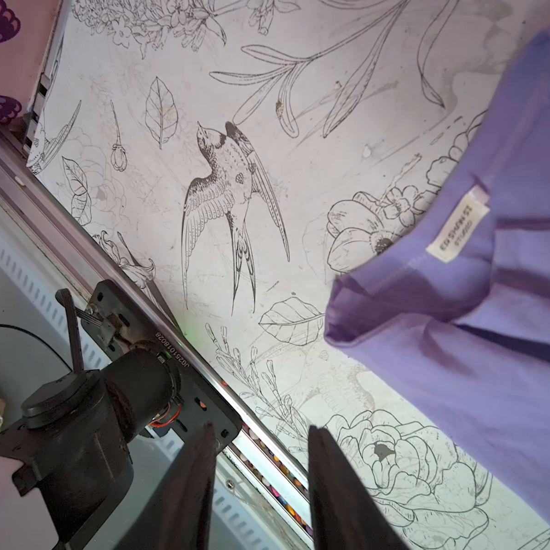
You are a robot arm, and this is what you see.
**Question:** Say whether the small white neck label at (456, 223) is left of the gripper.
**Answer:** no

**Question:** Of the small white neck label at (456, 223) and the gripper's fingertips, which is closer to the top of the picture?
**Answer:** the small white neck label at (456, 223)

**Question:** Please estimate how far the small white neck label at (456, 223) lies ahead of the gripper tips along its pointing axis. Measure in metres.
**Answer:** 0.122 m

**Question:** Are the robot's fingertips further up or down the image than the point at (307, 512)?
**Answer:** up

